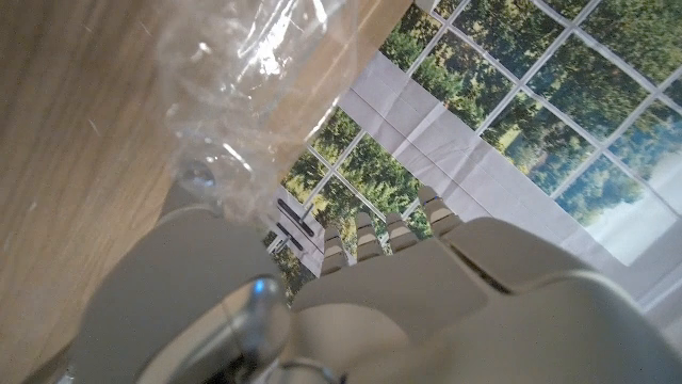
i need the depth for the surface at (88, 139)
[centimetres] Approximately 15.7 centimetres.
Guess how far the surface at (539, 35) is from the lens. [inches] Approximately 19.6 inches.
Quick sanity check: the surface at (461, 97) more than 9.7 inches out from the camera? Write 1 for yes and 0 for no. 1
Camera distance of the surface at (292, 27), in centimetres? Approximately 25.1 centimetres.
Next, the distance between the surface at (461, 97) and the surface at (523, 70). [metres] Approximately 0.129 metres.
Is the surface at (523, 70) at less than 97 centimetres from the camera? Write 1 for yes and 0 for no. 1
